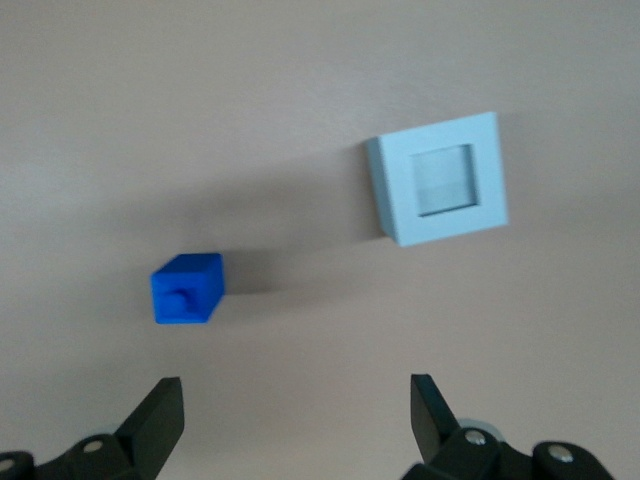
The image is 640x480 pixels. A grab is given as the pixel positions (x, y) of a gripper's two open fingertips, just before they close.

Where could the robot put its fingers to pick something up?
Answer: [[141, 282], [231, 283]]

